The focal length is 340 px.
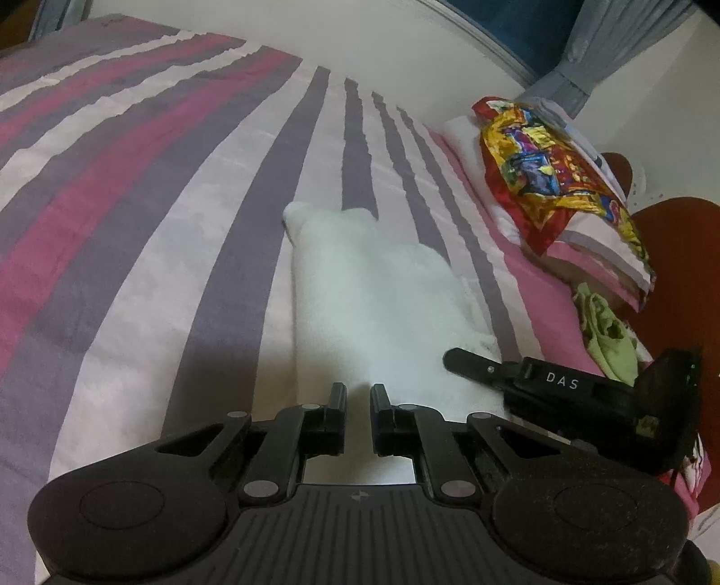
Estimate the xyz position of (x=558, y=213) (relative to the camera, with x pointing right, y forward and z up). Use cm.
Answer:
(41.1, 59.1, 20.7)

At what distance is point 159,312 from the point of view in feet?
0.60

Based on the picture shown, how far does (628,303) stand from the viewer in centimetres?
71.3

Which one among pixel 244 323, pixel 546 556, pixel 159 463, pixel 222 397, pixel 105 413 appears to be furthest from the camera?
pixel 244 323

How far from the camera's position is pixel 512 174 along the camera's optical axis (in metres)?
0.65

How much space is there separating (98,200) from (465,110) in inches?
49.43

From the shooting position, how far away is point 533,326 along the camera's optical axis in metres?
0.47

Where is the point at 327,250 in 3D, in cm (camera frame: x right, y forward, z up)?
(-2.6, 26.9, 5.0)

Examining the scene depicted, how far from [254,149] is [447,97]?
3.278ft

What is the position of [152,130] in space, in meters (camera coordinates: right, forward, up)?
(-0.240, 0.291, 0.212)

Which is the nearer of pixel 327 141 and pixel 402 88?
pixel 327 141

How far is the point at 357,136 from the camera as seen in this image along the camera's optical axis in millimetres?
586

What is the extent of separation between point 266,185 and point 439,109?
41.02 inches

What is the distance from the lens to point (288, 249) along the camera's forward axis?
28.5 centimetres

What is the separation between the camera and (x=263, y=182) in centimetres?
33.1

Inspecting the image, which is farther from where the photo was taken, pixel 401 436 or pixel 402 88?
pixel 402 88

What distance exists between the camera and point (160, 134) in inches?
11.52

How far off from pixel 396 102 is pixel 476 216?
0.71 m

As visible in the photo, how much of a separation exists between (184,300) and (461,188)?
2.281 ft

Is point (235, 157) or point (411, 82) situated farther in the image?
point (411, 82)

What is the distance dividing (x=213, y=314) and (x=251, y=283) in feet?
0.14

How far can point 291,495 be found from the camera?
0.198ft

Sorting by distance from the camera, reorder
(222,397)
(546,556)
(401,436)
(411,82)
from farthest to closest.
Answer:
(411,82), (222,397), (401,436), (546,556)
